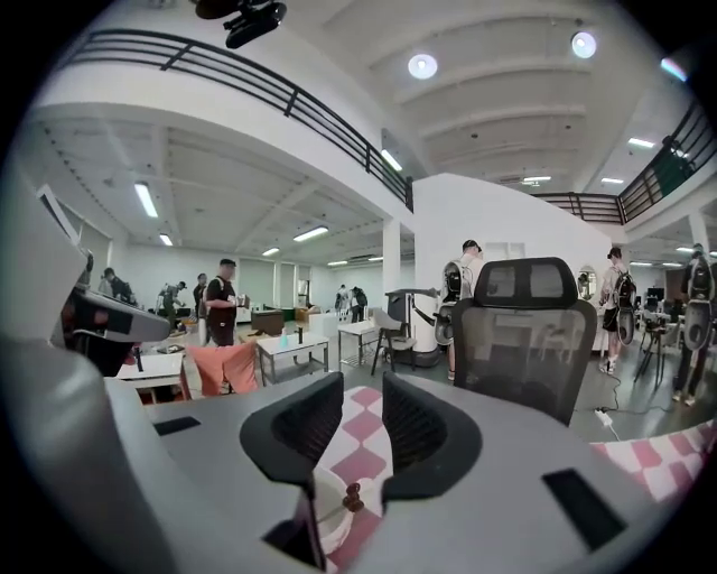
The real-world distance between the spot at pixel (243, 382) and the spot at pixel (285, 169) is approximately 263 centimetres.
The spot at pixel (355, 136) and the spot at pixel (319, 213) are 163 centimetres apart.
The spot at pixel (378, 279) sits 687 centimetres from the camera.
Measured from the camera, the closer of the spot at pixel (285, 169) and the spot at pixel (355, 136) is the spot at pixel (285, 169).
